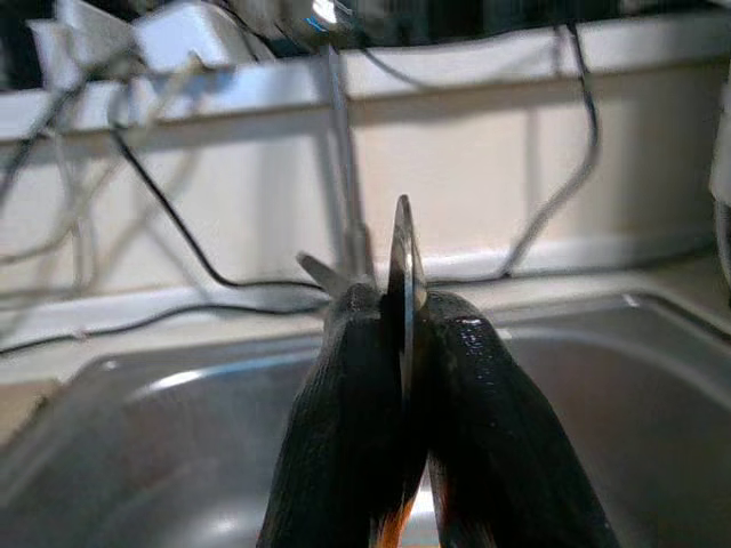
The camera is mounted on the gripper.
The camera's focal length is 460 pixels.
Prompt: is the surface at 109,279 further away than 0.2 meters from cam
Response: yes

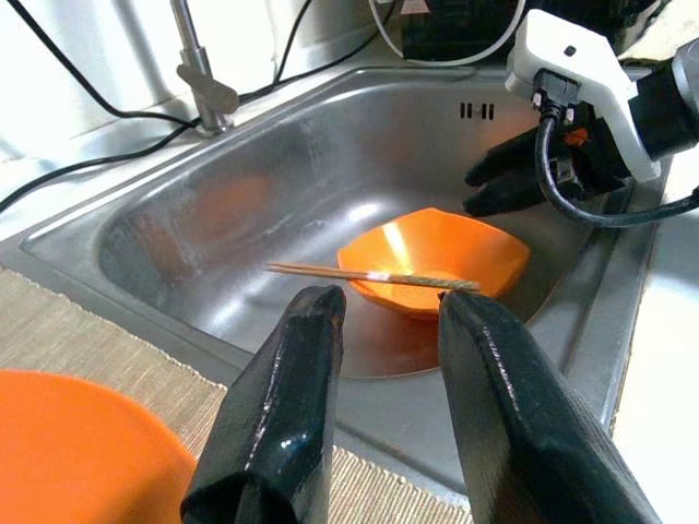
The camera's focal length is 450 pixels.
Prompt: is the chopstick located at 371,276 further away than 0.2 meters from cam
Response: yes

